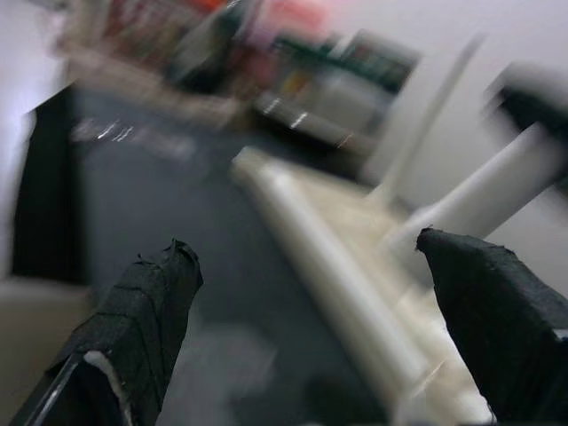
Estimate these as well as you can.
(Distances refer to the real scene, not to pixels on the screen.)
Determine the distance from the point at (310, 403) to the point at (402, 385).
9.6 centimeters.
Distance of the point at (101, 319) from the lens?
6.6 centimeters.
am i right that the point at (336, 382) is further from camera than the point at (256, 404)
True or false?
True.
